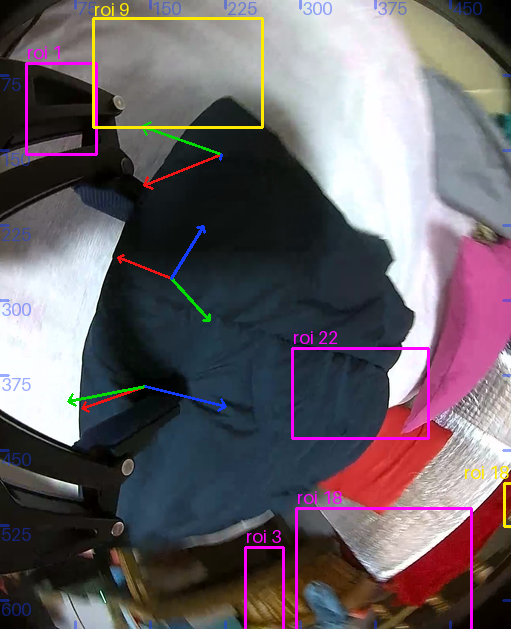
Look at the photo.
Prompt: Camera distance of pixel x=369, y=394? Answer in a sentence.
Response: The depth of pixel x=369, y=394 is 7.8 in.

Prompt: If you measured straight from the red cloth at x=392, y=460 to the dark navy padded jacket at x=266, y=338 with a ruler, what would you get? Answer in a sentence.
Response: The distance separating the red cloth at x=392, y=460 and the dark navy padded jacket at x=266, y=338 is roughly 29.9 in.

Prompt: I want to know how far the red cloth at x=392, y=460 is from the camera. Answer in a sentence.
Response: From where the picture was taken, the red cloth at x=392, y=460 is about 21.4 in away.

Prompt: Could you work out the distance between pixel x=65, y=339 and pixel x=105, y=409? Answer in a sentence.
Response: Pixel x=65, y=339 and pixel x=105, y=409 are 2.1 in apart.

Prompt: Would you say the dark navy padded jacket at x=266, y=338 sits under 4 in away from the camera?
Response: no

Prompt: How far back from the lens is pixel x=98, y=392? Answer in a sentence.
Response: The camera's distance to pixel x=98, y=392 comes out to 4.3 in.

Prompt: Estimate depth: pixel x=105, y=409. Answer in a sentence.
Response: The depth of pixel x=105, y=409 is 4.4 in.

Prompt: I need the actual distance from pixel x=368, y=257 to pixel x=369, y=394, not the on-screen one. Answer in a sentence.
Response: The direct distance between pixel x=368, y=257 and pixel x=369, y=394 works out to 5.1 in.

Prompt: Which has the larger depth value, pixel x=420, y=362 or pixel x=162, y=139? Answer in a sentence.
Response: Of the pair pixel x=420, y=362 and pixel x=162, y=139, the one farther out is pixel x=420, y=362.

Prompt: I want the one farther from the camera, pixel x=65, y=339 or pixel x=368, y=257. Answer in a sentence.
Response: Between pixel x=65, y=339 and pixel x=368, y=257, the greater distance from the camera belongs to pixel x=368, y=257.

